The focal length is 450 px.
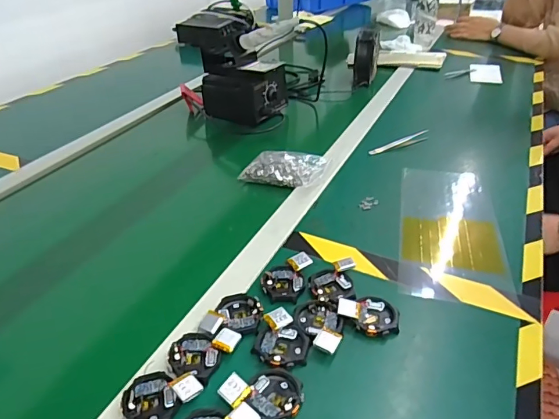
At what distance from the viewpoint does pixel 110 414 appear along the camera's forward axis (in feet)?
1.25

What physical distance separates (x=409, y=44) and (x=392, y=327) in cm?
115.2

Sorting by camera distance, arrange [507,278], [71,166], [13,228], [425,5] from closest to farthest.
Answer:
[507,278] → [13,228] → [71,166] → [425,5]

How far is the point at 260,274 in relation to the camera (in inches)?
20.65

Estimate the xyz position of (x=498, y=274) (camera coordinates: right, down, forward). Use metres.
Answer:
(0.262, 0.078, 0.540)

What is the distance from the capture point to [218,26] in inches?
58.06

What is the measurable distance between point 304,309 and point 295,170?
0.28 metres

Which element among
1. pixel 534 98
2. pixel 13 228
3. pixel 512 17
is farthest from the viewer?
pixel 512 17

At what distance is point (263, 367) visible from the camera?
0.42 metres

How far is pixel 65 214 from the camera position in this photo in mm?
863

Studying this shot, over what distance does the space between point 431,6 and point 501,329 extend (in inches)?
44.49

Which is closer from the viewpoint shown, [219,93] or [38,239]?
[38,239]

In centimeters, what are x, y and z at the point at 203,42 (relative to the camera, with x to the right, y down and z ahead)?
(-25.0, -55.3, 149.0)

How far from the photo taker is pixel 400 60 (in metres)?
1.30

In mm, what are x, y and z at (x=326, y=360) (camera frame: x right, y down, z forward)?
(45, 145, 434)

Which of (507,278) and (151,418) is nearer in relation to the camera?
(151,418)

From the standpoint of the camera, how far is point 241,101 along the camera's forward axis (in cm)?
90.4

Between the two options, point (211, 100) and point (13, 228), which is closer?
point (13, 228)

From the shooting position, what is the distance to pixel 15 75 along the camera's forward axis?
2176 mm

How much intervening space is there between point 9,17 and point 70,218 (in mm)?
1794

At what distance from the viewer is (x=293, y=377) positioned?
0.41 m

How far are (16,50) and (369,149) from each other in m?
2.07

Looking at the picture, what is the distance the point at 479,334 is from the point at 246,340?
23.8 centimetres
